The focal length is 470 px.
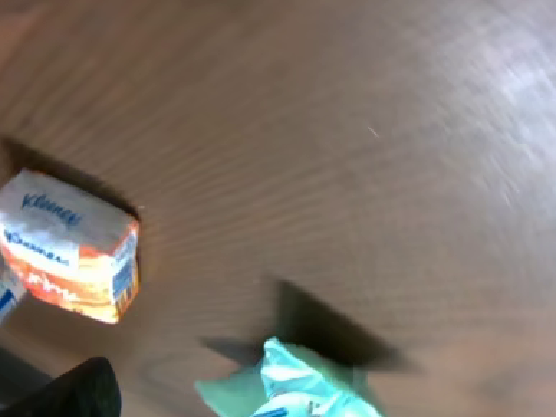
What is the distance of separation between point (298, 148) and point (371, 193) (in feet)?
0.087

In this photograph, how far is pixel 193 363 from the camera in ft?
1.083

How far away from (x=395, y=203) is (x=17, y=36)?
0.132 m

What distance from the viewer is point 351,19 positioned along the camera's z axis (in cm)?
10.7

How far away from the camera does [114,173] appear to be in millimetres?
197

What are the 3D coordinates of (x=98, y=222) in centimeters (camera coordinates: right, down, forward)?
(-7.2, 0.6, 20.1)

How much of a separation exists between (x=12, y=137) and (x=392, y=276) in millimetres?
166

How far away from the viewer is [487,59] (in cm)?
9.9

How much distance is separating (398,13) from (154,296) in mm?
215

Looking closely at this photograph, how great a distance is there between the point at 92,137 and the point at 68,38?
0.042 meters

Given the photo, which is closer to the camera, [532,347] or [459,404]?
[532,347]

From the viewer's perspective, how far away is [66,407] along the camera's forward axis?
7.9 centimetres

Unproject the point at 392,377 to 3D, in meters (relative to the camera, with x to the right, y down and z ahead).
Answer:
(0.058, 0.085, 0.227)

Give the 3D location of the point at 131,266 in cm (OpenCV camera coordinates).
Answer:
(-6.9, 2.8, 23.3)

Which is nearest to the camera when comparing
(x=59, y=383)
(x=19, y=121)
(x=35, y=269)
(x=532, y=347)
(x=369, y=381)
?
(x=59, y=383)

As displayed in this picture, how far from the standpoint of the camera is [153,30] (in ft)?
0.445

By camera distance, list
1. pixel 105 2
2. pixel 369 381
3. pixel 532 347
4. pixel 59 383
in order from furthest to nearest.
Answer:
pixel 369 381 > pixel 532 347 > pixel 105 2 > pixel 59 383

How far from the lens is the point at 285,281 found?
202 mm

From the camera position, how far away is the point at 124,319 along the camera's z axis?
31.9 cm

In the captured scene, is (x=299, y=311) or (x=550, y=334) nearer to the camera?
(x=550, y=334)

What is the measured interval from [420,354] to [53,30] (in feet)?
0.602

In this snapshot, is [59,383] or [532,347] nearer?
[59,383]

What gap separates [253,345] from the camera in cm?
26.7
